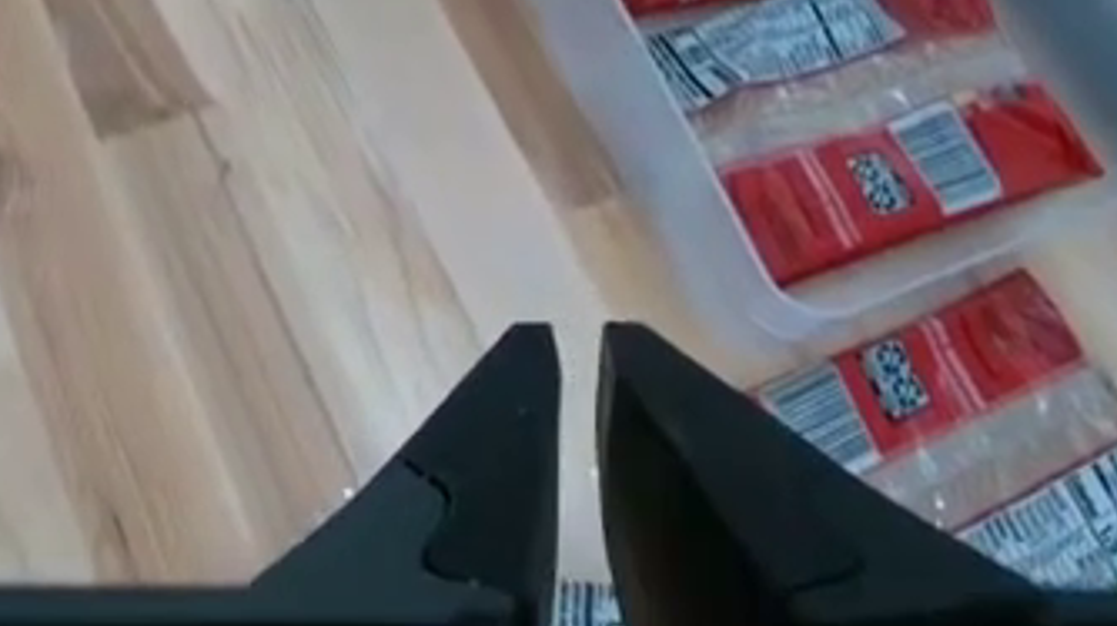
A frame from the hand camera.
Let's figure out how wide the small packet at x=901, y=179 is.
4.1 centimeters.
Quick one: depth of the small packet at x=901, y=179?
36.2 centimeters.
